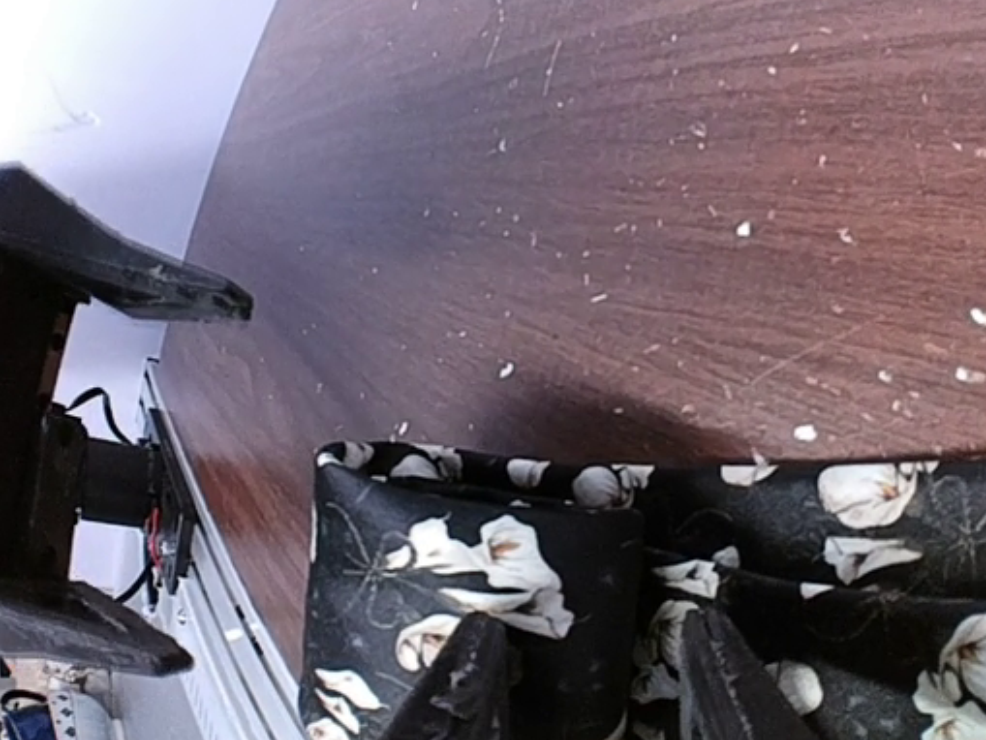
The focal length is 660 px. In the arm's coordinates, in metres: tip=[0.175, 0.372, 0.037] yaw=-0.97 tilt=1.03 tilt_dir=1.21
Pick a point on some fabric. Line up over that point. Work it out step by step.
Fabric: at (985, 607)
Where the gripper would land: (592, 642)
Offset right in the picture: about 0.054 m
Offset up in the picture: about 0.002 m
Picture right, in the arm's axes = (cos(yaw), sin(yaw)) = (cos(-0.97), sin(-0.97)) = (0.565, -0.825)
Picture up, in the arm's axes = (-sin(yaw), cos(yaw)) = (0.825, 0.565)
Move = offset right * picture right + offset up * picture up = 0.054 * (0.565, -0.825) + 0.002 * (0.825, 0.565) = (0.032, -0.043) m
Goal = tip + move = (0.175, 0.372) + (0.032, -0.043) = (0.207, 0.329) m
Distance to move = sqrt(0.032^2 + (-0.043)^2) = 0.054 m
Lined up to begin with (within 0.02 m)? 0.054 >= 0.02, so no
